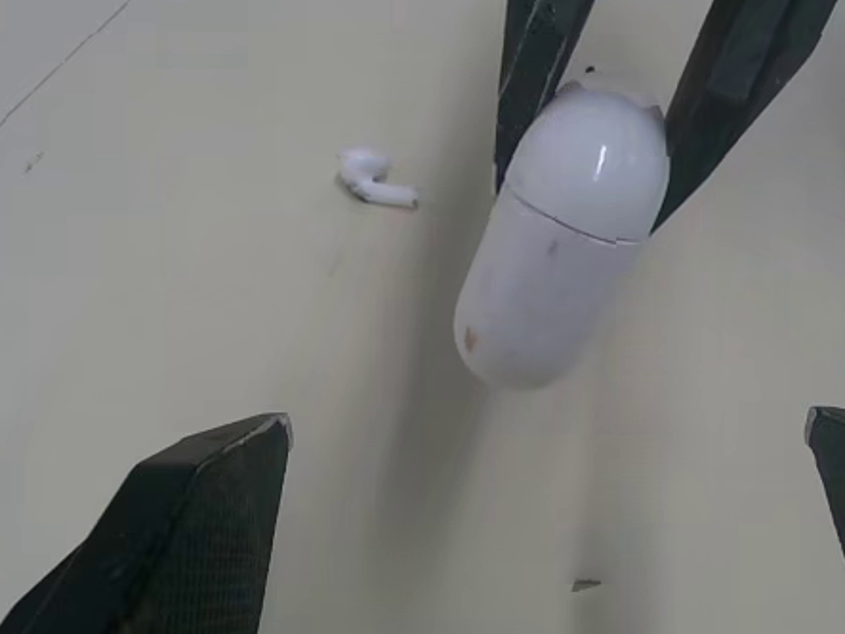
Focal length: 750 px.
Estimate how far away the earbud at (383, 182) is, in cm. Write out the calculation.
Physical span ~ 3.0 cm
Edge pixels: (340, 164), (417, 197)
Apparent span = sqrt((417 - 340)**2 + (197 - 164)**2) = 84 px
Depth = focal length * physical span / apparent span = 750 * 3.0 / 84 = 26.8 cm
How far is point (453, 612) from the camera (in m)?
0.172
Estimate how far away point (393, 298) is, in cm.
22.7
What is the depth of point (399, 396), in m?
0.207
